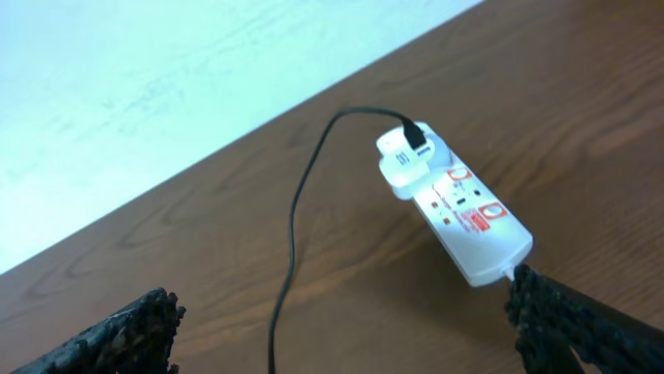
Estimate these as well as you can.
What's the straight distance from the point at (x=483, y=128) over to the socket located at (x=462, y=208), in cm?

13.5 centimetres

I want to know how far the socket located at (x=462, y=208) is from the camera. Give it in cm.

31.7 centimetres

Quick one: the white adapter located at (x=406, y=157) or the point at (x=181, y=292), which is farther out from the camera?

the point at (x=181, y=292)

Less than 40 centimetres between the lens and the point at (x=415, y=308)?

yes

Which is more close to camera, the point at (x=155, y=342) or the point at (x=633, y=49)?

the point at (x=155, y=342)

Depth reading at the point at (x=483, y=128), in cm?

39.9 centimetres

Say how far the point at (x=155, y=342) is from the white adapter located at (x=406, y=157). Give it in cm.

28.8 centimetres

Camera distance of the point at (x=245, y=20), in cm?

48.5 centimetres

